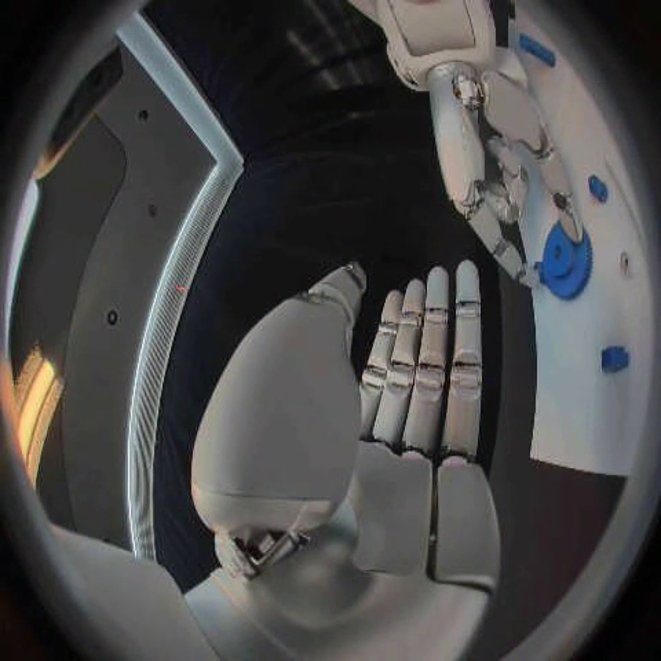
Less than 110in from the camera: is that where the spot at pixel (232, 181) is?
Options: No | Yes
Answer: Yes
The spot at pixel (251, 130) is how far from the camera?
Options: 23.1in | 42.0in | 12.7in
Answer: 42.0in
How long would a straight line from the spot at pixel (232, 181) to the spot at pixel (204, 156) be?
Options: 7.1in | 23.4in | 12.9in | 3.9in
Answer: 12.9in
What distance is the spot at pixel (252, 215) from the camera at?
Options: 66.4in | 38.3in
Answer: 38.3in
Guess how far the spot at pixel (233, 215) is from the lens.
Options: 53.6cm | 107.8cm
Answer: 107.8cm
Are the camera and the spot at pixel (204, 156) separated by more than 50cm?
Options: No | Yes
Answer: Yes
